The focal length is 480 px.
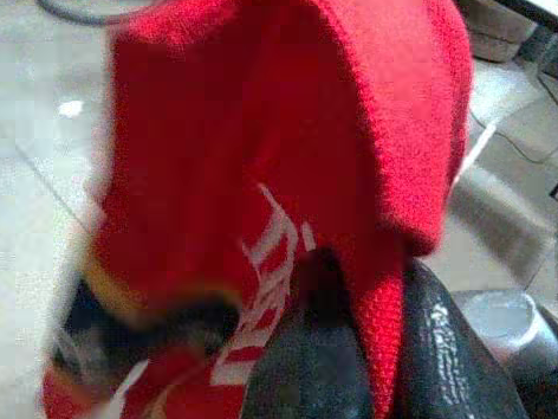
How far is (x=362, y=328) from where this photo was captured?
0.062m

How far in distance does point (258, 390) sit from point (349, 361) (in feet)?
0.038

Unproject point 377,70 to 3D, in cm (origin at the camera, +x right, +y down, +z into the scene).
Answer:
(1.5, -2.1, 7.0)

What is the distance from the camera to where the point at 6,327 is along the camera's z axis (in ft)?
2.780

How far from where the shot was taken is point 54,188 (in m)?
1.103

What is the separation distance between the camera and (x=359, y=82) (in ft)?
0.227

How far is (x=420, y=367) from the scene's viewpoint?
0.189 feet

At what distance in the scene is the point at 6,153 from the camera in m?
1.137

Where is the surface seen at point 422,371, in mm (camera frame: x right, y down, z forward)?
(18, 20, 57)

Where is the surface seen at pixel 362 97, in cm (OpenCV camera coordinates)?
(1.2, -1.6, 6.9)

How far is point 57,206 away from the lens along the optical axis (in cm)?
106.6

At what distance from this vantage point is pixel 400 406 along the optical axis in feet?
0.189

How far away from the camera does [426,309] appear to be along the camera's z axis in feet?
0.205
